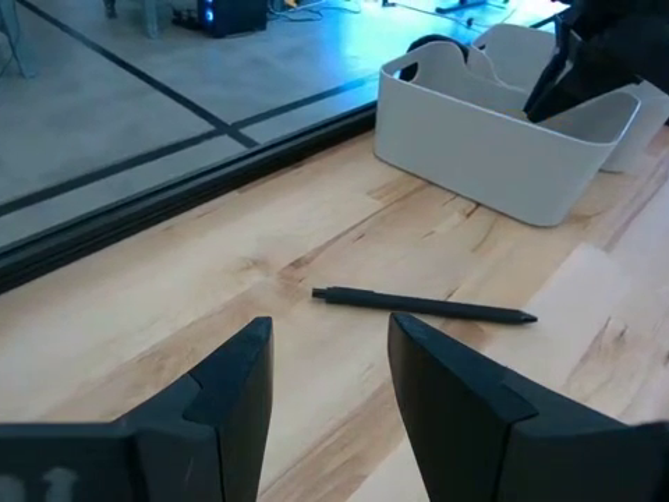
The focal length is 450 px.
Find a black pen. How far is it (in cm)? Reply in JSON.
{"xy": [364, 299], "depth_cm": 29.0}
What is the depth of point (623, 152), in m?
0.429
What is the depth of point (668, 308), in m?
0.310
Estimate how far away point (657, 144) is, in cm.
50.2
